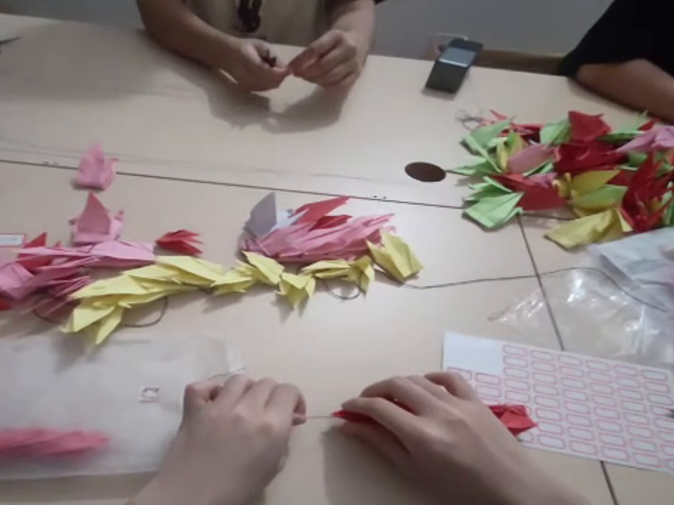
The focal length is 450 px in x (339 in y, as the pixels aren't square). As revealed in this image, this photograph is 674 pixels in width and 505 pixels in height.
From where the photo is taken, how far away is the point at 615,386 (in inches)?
15.91

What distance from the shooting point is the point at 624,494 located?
0.322 meters

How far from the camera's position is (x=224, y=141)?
2.023 feet

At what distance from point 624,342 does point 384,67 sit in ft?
2.361

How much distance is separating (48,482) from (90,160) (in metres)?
0.429

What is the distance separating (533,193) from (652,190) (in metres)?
0.147

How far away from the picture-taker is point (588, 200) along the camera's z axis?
594 mm

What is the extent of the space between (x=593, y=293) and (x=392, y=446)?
32.5 centimetres

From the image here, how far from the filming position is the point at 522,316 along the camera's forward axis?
45.2cm

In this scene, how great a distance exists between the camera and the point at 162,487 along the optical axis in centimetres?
21.7

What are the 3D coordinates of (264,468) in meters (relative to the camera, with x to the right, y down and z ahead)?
(-0.042, 0.168, 0.238)

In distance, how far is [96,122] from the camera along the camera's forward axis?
0.608 m

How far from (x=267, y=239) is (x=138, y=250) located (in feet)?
0.410

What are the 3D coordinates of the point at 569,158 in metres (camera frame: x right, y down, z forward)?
(0.280, -0.144, 0.633)

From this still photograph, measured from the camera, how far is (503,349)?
1.361ft

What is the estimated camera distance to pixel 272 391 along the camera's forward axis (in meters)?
0.282

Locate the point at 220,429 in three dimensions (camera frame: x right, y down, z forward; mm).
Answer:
(-71, 143, 249)

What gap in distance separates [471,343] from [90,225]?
15.44 inches
